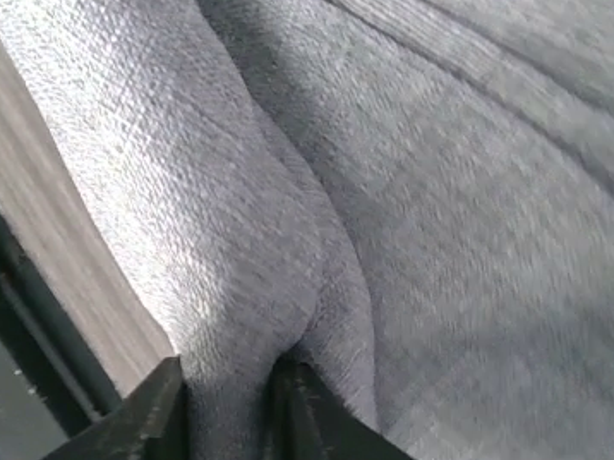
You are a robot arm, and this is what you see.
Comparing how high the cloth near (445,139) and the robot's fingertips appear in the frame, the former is higher.
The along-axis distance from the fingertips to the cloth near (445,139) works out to 1.5 cm.
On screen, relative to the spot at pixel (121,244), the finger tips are lower.
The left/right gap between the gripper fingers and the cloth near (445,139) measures 3.7 cm to the right.
